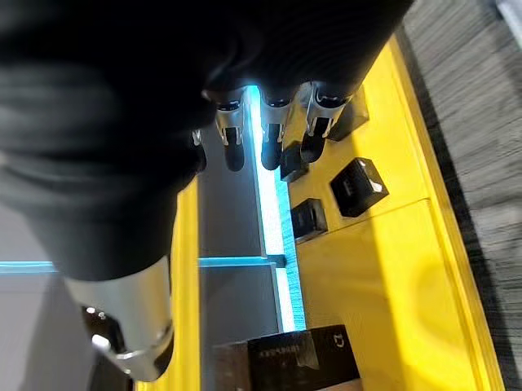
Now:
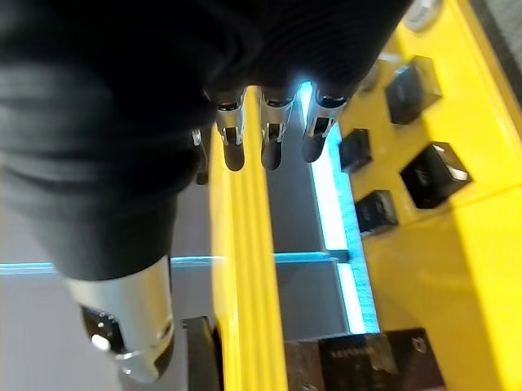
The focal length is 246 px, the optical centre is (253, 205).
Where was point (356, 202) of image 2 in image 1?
[292, 209]
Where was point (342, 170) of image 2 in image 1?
[282, 179]
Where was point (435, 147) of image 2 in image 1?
[360, 162]
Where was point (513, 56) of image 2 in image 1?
[428, 92]
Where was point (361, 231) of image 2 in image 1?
[295, 237]
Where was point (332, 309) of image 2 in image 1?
[267, 313]
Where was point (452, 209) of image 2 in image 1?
[370, 218]
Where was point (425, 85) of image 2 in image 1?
[356, 107]
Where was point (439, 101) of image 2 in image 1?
[366, 123]
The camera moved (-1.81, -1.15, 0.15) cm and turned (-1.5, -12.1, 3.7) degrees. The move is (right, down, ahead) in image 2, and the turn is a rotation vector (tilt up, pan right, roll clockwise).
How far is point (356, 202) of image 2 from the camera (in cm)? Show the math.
Same point in image 1: (292, 209)
Lens distortion: small
With the camera's turn undone = (292, 209) rotated by (1.5, 12.1, -3.7) degrees = (348, 198)
Shift in x = 348 - 356 = -8 px, too small to triangulate
Estimated depth ~ 70.6 cm
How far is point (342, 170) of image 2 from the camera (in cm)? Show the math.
Same point in image 1: (282, 179)
Lens distortion: small
With the camera's turn undone = (282, 179) rotated by (1.5, 12.1, -3.7) degrees = (335, 167)
Shift in x = 335 - 342 = -7 px, too small to triangulate
Estimated depth ~ 76.2 cm
